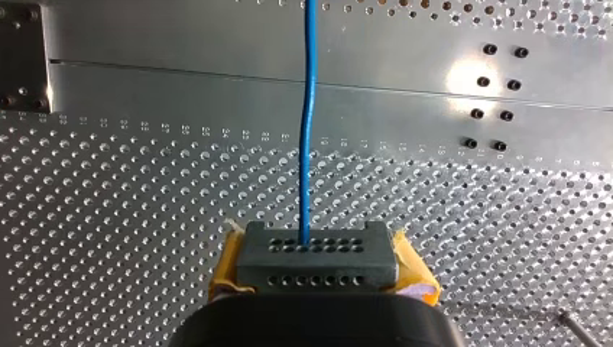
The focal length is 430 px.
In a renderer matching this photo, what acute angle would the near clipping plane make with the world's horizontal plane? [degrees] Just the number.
16
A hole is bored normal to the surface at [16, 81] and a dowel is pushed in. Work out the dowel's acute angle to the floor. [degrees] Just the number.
88
